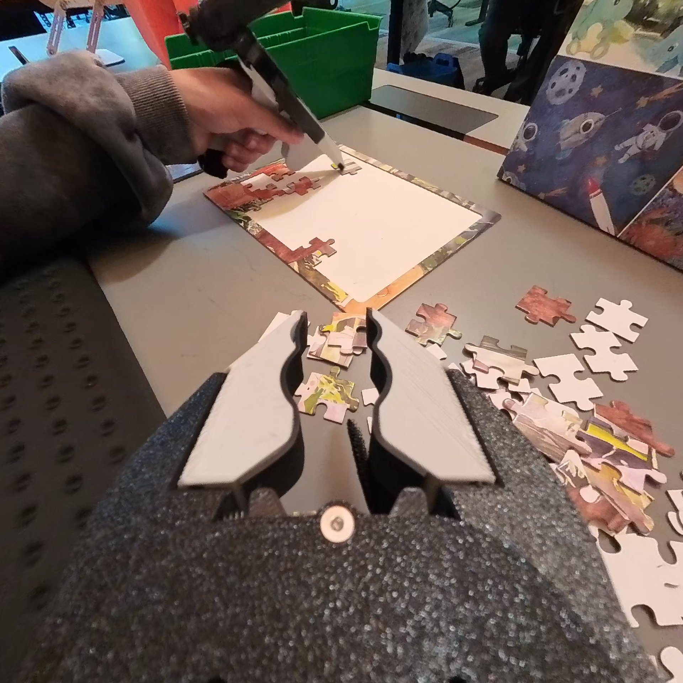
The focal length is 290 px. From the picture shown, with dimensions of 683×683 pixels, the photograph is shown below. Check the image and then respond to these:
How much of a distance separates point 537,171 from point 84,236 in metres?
0.513

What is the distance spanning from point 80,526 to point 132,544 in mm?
149

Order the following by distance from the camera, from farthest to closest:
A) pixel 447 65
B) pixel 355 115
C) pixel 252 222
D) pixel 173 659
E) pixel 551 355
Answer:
pixel 447 65, pixel 355 115, pixel 252 222, pixel 551 355, pixel 173 659

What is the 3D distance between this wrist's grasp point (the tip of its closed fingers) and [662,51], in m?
0.338

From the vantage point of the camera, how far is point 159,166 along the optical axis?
28.1 centimetres

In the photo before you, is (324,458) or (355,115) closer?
(324,458)

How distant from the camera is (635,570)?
0.142 meters

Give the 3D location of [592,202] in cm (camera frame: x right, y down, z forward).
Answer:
(25.2, -13.9, 28.8)

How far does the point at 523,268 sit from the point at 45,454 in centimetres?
38.4

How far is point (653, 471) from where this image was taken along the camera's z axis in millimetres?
164

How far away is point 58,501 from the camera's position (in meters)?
0.156

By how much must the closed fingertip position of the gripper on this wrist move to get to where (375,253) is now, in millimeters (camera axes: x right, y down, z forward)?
(35, -74, 138)

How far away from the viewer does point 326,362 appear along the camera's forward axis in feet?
0.726

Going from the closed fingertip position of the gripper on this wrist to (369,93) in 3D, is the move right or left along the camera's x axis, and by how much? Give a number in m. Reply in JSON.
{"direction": "right", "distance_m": 0.052}

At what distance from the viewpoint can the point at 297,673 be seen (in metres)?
0.037

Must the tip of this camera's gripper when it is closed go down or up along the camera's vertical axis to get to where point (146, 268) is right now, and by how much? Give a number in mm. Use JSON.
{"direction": "up", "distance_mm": 60}

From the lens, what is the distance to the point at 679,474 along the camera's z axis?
166mm

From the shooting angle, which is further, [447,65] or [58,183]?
[447,65]

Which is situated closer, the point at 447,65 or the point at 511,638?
the point at 511,638

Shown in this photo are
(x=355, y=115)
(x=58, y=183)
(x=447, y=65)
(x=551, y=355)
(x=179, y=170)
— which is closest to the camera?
(x=551, y=355)

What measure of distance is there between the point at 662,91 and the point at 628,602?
0.360 metres

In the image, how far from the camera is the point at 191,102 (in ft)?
0.883

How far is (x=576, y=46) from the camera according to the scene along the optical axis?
0.862 feet

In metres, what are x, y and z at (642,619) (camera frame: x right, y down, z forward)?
(0.140, 0.129, 0.133)

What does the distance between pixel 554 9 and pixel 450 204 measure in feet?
6.187

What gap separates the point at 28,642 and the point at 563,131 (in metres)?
0.524

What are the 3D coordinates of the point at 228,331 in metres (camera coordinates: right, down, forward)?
(-0.096, -0.009, 0.243)
